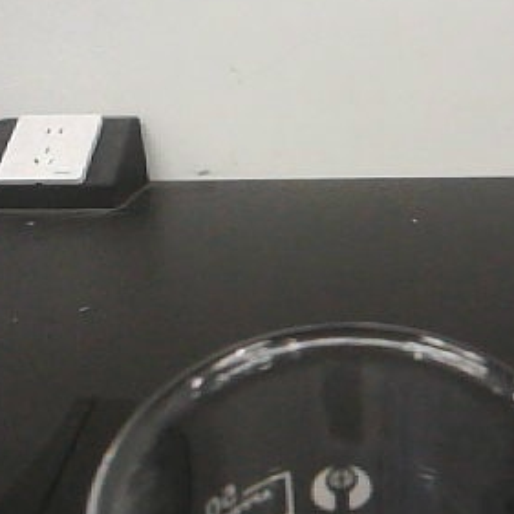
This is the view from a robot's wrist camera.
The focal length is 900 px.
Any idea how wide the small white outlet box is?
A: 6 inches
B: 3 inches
B: 3 inches
